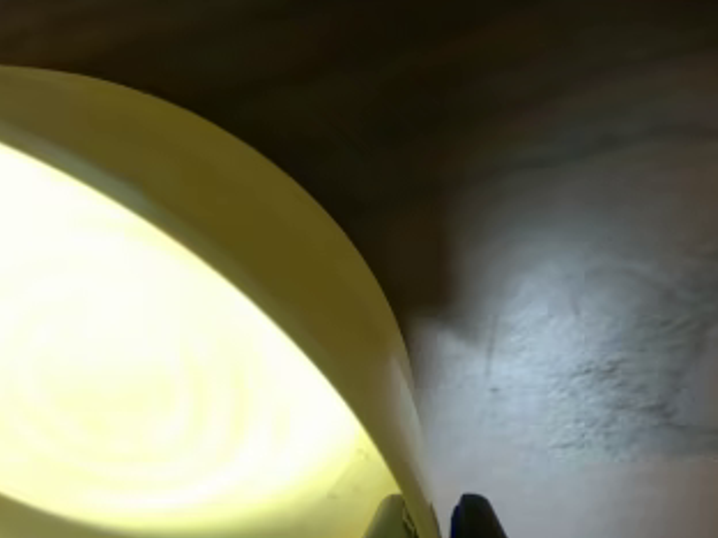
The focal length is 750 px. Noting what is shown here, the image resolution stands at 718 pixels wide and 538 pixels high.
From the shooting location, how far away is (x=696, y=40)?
8.6cm

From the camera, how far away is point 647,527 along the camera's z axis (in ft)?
0.408

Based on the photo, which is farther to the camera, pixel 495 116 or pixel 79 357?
pixel 79 357

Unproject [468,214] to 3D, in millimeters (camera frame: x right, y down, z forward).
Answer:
(15, -7, 101)

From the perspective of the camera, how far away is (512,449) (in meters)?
0.119

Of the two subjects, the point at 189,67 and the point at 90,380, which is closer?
the point at 189,67

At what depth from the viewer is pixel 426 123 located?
0.096 metres

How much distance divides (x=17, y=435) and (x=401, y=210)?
0.250 feet

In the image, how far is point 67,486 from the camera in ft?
0.432

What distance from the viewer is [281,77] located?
0.095 m

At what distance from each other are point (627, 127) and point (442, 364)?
0.044m

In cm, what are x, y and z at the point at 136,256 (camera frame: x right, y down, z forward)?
(-3.1, -0.2, 10.8)

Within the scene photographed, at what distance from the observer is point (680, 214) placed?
0.317 feet

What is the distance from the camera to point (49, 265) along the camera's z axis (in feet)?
0.365

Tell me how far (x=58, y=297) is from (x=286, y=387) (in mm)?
36

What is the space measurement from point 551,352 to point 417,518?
40mm

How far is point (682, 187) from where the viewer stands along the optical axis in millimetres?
95

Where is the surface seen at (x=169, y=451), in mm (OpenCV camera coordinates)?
(-31, 30, 126)
